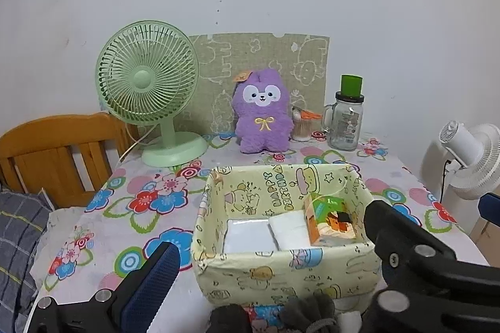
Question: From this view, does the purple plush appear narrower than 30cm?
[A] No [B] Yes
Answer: B

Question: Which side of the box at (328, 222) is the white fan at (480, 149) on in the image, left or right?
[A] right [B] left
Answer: A

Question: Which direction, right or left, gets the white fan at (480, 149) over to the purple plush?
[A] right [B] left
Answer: B

